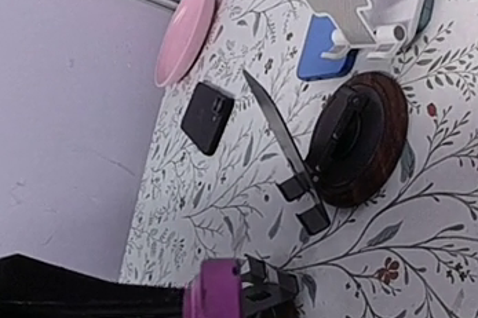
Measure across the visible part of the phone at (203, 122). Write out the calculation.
Physical size ≈ 7.2 cm
Opposite edges: (195, 144), (217, 89)
Size in the image = √((217 - 195)² + (144 - 89)²) = 59 px
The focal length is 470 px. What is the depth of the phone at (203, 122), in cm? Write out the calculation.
Depth = focal length × physical size / size in the image = 470 × 7.2 / 59 = 57.4 cm
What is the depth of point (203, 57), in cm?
66.4
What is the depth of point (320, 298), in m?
0.29
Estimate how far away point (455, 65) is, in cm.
23.3
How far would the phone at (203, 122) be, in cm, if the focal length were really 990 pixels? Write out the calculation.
Depth = focal length × physical size / size in the image = 990 × 7.2 / 59 = 120.8 cm
